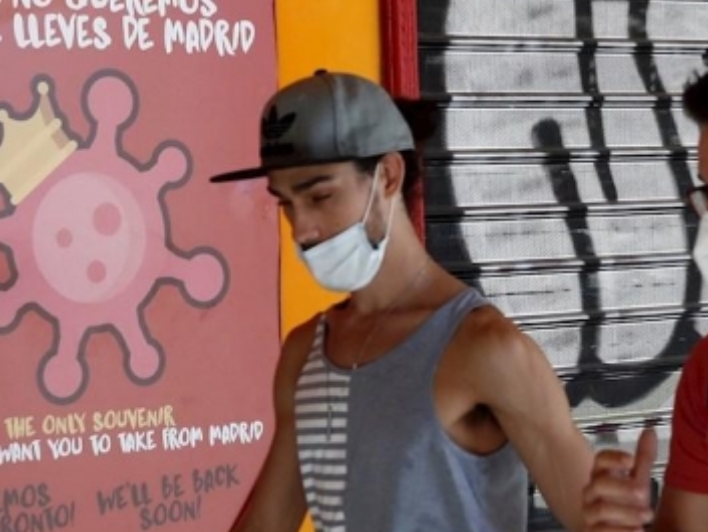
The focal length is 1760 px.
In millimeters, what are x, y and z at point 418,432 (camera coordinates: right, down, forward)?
(105, 272, 2874)

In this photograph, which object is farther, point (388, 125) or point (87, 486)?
point (87, 486)

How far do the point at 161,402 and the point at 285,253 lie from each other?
21.3 inches

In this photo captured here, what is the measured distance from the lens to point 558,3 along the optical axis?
5.28m

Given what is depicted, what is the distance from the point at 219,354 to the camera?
184 inches

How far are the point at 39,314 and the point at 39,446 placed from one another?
33 centimetres

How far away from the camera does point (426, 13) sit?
504 cm

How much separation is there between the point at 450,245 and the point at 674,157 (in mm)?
900

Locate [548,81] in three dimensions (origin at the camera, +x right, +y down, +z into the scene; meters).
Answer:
(0.58, -0.55, 5.28)

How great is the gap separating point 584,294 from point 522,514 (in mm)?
2479

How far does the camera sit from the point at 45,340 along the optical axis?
4410mm

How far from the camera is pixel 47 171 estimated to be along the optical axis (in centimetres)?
442

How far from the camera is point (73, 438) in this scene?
445 cm

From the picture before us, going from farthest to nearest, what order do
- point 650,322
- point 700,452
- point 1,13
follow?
point 650,322 > point 1,13 > point 700,452

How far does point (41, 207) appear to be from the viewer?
4.42 metres

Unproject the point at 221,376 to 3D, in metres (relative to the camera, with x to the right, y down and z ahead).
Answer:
(-0.35, 0.29, 4.67)

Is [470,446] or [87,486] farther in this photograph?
[87,486]

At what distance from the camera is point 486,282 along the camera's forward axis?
5183 mm

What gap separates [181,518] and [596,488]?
7.41ft

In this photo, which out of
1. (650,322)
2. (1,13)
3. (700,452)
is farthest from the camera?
(650,322)

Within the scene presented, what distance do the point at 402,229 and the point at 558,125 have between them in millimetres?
2288

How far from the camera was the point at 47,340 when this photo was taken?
14.5 ft

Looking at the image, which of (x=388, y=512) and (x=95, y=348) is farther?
(x=95, y=348)
